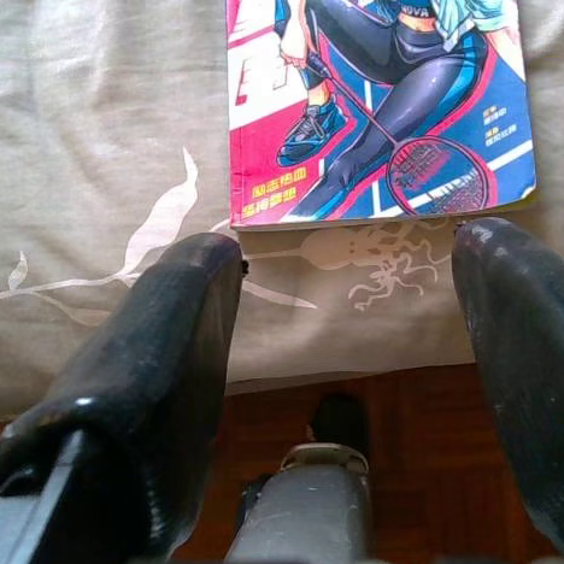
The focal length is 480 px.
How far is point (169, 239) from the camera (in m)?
0.250
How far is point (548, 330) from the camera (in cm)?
6.5
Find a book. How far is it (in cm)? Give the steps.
Location: (377, 109)
Edges: (230, 115), (527, 109)
Apparent size = √((527 − 230)² + (115 − 109)²) = 297 px
Physical size ≈ 14.5 cm
Depth = focal length × physical size ÷ apparent size = 480 × 14.5 ÷ 297 = 23.4 cm
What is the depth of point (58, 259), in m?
0.256
